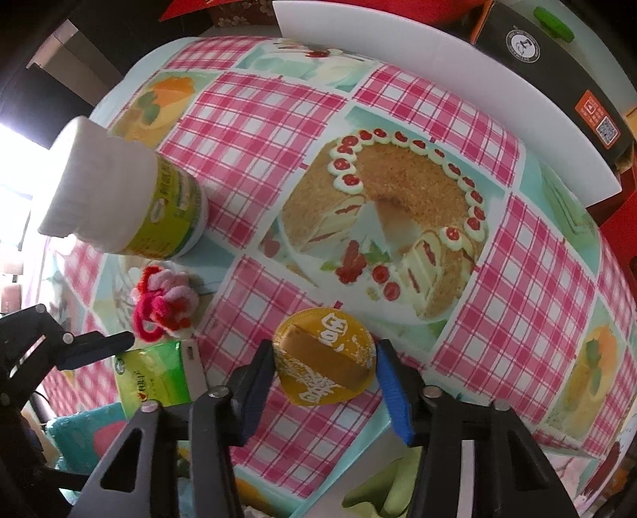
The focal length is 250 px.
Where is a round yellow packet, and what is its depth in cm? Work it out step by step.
Pixel: (323, 351)
Opposite edges: (275, 362), (375, 348)
Apparent span = √((375 - 275)² + (362 - 348)²) = 101 px
True span ≈ 4.7 cm
Distance from the camera = focal length × true span / apparent span = 250 × 4.7 / 101 = 11.6 cm
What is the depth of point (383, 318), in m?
0.124
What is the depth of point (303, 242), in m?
0.131
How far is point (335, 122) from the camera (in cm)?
13.0
